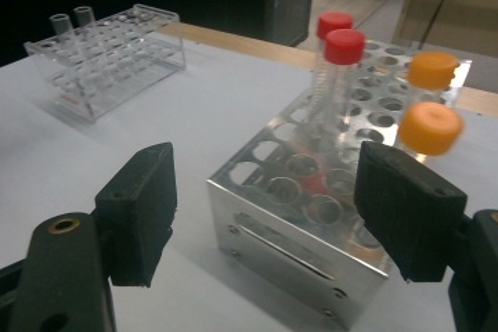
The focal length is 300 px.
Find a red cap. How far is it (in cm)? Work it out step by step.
Position in the image: (345, 40)
Opposite edges: (325, 47), (364, 47)
Apparent size = 364 - 325 = 39 px
Actual size ≈ 2.0 cm
Depth = focal length × actual size / apparent size = 300 × 2.0 / 39 = 15.4 cm
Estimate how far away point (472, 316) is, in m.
0.064
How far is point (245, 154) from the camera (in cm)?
18.5
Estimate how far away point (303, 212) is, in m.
0.154
